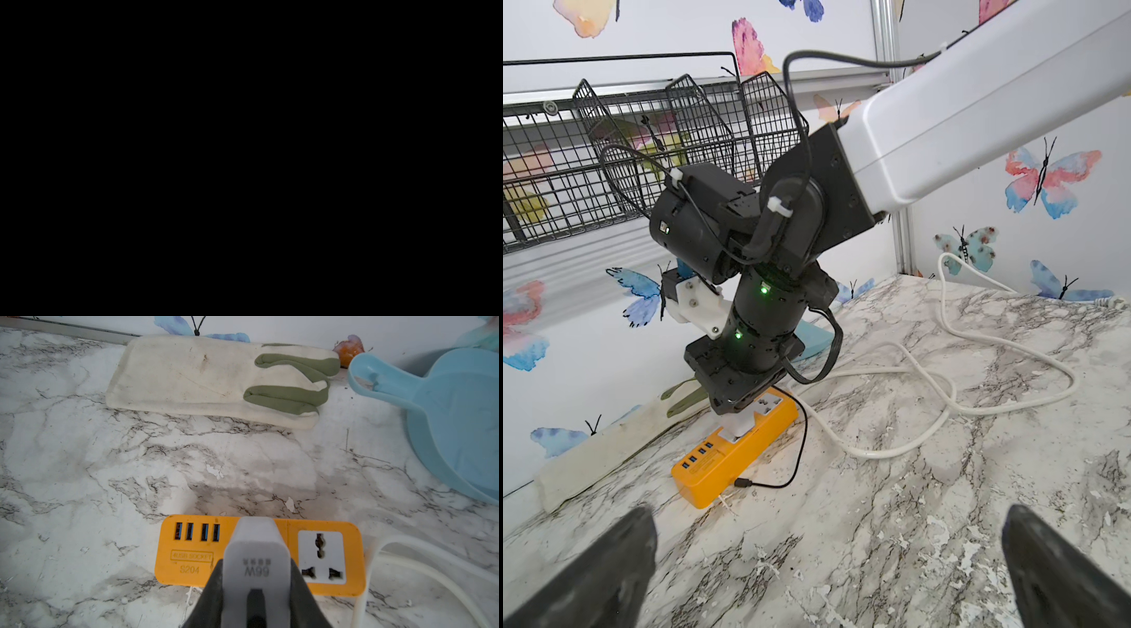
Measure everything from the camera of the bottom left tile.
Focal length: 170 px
Input: How long is the white-and-green glove at (189, 377)? Answer in a sentence.
Output: A ruler laid along the white-and-green glove at (189, 377) would read about 0.246 m.
Input: Say which is nearer to the lens: the grey-white charger block at (256, 548) or the orange power strip at (189, 559). Answer in a sentence.
Output: In the comparison between the grey-white charger block at (256, 548) and the orange power strip at (189, 559), the closer to the camera is the grey-white charger block.
